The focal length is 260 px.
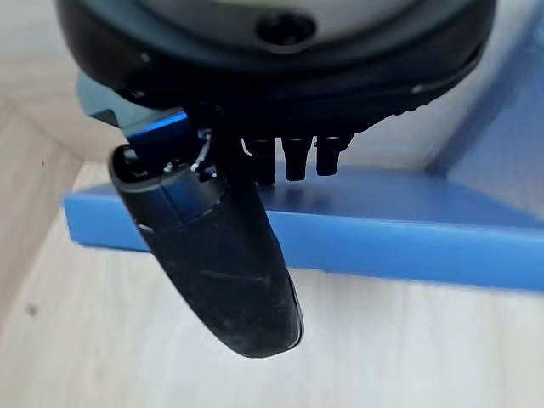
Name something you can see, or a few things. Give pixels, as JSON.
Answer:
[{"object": "lighter blue folder", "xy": [382, 238]}]

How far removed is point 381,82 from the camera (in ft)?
0.158

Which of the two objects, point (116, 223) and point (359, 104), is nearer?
point (359, 104)

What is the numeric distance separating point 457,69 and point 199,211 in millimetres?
59

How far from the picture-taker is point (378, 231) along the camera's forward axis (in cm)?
10.6

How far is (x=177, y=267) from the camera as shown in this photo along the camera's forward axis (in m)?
0.064

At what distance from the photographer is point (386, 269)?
0.109 metres

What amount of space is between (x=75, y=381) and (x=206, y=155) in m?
0.357

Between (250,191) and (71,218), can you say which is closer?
(250,191)

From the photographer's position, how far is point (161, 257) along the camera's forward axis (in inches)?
2.50

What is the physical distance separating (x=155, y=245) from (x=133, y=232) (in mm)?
64

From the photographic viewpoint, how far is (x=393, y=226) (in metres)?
0.105

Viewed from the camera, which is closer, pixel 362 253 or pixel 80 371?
pixel 362 253

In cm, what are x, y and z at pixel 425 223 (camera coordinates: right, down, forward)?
(6.2, 0.4, 10.4)

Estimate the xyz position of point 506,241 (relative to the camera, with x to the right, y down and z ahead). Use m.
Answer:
(0.093, 0.011, 0.101)

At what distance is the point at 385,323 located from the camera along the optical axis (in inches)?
10.59

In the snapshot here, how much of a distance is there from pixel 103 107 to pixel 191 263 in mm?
40

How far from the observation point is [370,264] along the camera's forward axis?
0.109 m
